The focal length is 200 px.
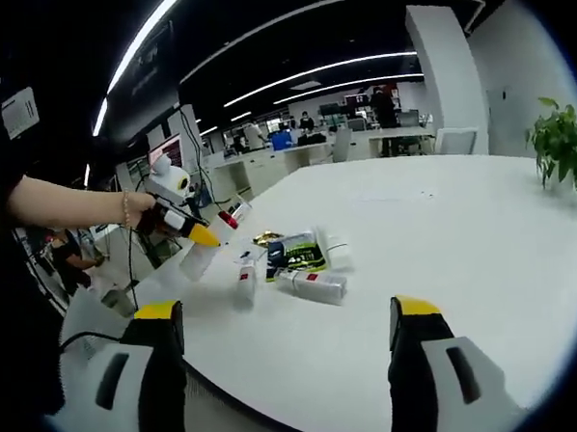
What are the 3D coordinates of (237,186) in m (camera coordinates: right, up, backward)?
(-1.038, 0.603, -4.071)

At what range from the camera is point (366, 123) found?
375.7 cm

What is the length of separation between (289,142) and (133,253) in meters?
2.501

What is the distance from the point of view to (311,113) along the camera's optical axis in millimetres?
5518

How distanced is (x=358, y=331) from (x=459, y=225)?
1.102 ft

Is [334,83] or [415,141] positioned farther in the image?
[334,83]

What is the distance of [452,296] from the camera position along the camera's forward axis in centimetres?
20.9

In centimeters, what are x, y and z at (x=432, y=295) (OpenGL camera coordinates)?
(21.2, -11.8, -22.8)

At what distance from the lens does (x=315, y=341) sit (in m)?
0.231

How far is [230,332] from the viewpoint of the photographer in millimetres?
276

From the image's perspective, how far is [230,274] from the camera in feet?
1.395

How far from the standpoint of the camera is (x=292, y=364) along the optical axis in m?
0.205

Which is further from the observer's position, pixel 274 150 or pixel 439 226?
pixel 274 150

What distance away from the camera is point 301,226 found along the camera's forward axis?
0.552 m

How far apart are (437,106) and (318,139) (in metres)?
1.798

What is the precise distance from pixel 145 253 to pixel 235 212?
1675 mm

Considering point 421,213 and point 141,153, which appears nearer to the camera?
point 421,213

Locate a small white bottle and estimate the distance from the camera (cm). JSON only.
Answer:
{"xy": [246, 282], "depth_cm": 34.1}

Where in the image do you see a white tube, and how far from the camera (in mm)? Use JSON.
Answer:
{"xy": [337, 254], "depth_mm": 349}
